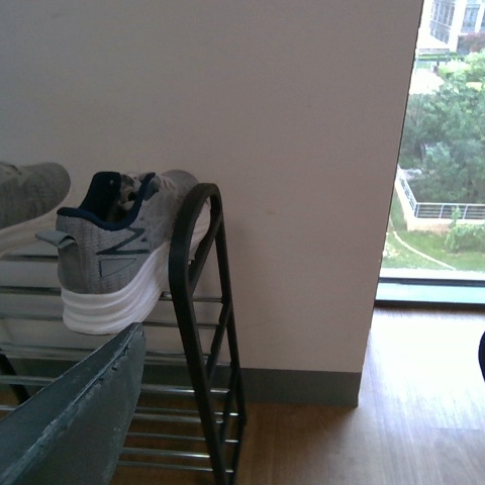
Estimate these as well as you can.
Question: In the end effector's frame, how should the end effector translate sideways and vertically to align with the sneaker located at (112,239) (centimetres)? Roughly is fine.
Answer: 15 centimetres to the left and 10 centimetres down

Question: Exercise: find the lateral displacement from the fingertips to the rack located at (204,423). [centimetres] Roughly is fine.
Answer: 10 centimetres to the left

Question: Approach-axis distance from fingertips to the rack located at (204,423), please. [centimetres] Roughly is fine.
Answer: Approximately 24 centimetres

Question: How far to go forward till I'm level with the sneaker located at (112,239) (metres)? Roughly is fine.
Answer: Approximately 0.23 metres

